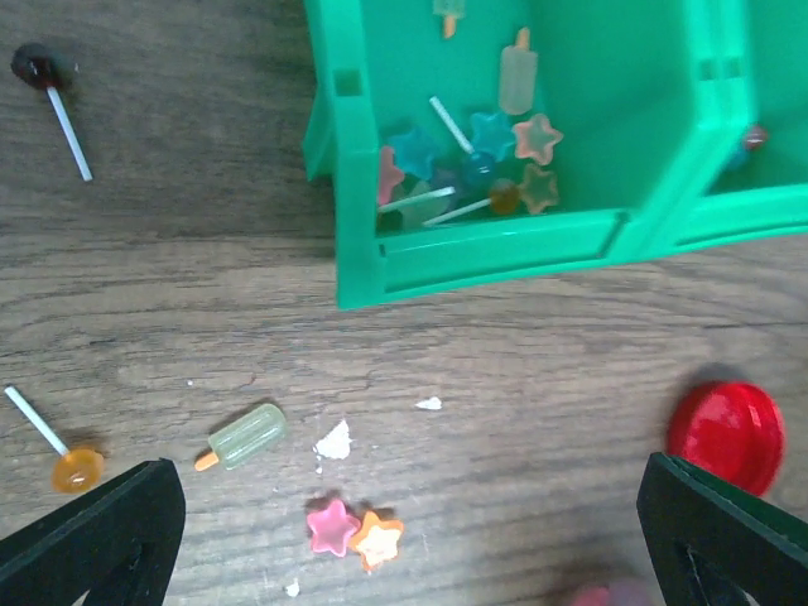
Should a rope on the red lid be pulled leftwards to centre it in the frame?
yes
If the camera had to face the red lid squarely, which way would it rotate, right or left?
right
